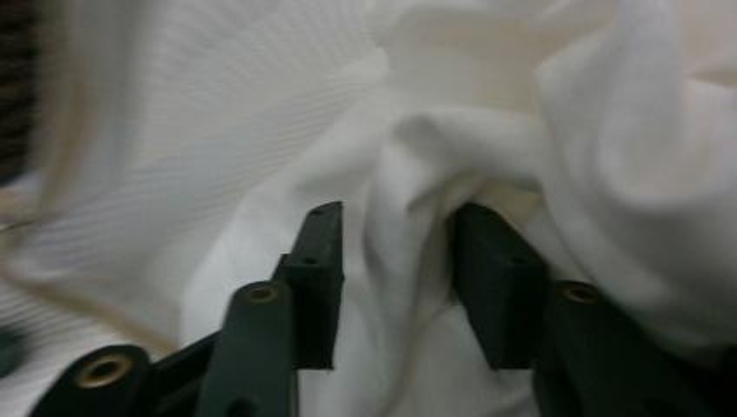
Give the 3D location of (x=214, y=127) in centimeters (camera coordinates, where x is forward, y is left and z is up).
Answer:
(17.9, 7.3, 3.8)

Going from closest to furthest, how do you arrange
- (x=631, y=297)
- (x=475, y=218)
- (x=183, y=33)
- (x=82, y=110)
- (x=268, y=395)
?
(x=268, y=395) → (x=631, y=297) → (x=475, y=218) → (x=82, y=110) → (x=183, y=33)

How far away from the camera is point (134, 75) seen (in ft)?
0.664

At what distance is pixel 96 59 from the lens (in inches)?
7.34

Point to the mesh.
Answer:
(216, 113)

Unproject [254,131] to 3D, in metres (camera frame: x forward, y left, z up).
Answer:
(0.175, 0.053, 0.036)

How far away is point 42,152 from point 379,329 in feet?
0.603

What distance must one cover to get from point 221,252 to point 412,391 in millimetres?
80

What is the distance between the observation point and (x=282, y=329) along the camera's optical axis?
2.37 inches

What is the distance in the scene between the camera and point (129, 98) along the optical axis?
0.647 feet

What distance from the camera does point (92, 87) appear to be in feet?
0.619

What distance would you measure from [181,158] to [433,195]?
0.126 meters

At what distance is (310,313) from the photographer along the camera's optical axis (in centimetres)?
7.5

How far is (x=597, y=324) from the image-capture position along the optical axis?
62mm

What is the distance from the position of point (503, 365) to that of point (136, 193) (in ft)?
0.501

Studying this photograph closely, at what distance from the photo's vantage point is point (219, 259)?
0.424 feet

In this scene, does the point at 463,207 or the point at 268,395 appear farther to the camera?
the point at 463,207

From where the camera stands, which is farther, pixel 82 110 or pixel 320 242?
pixel 82 110
